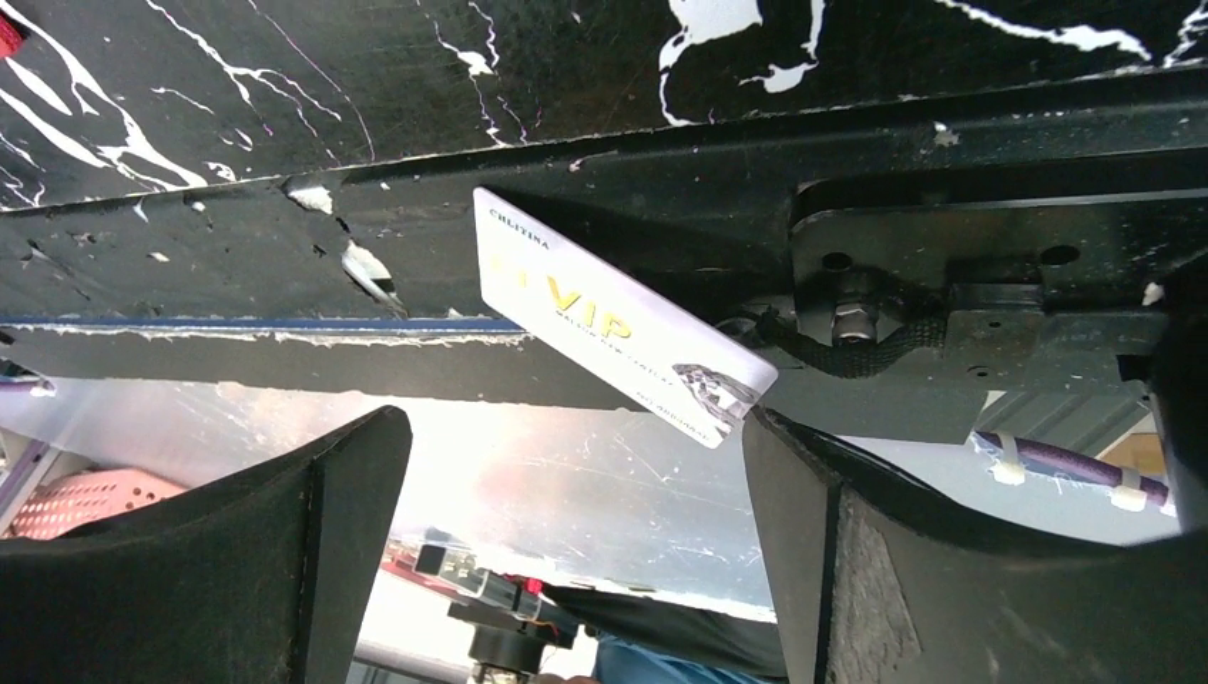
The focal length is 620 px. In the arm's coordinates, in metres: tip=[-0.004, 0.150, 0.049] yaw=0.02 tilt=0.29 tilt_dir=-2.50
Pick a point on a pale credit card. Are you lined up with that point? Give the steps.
Pale credit card: at (655, 352)
Spot straight below the gripper: (600, 322)
Gap right in the image: about 0.016 m
Gap up in the image: about 0.000 m
Image right, in the arm's axes = (cos(yaw), sin(yaw)) = (cos(0.02), sin(0.02)) = (1.000, 0.020)
Image up, in the arm's axes = (-sin(yaw), cos(yaw)) = (-0.020, 1.000)
Move = gap right * image right + gap up * image up = 0.016 * (1.000, 0.020) + 0.000 * (-0.020, 1.000) = (0.016, 0.000) m
Goal = tip + move = (-0.004, 0.150) + (0.016, 0.000) = (0.012, 0.150) m
Distance to move = sqrt(0.016^2 + 0.000^2) = 0.016 m
Lined up (within 0.02 m)? 0.016 < 0.02, so yes
